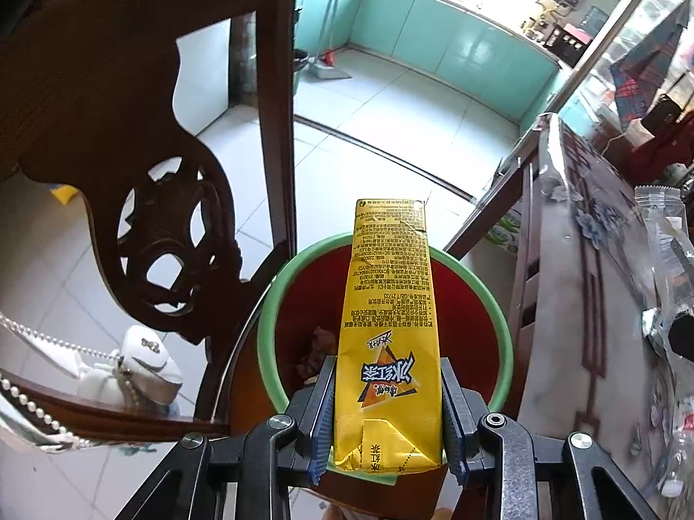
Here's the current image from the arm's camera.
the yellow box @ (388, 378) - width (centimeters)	3.6
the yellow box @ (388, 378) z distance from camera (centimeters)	9.9
